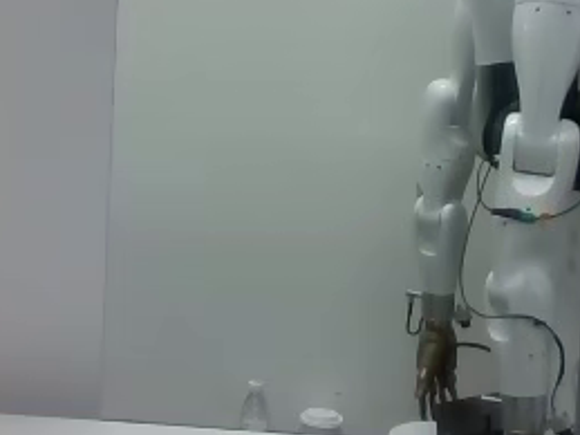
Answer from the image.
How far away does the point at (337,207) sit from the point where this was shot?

Close to 9.4 feet.

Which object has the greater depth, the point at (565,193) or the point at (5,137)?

The point at (565,193), I'd say.

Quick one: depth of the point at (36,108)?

I'd estimate 2.6 feet.

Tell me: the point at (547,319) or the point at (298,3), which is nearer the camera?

It's the point at (547,319).

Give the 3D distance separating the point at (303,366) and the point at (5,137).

Estimated: 7.2 feet.

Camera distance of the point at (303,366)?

It's 9.7 feet away.

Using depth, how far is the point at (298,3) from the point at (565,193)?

About 3.6 feet, straight-line.

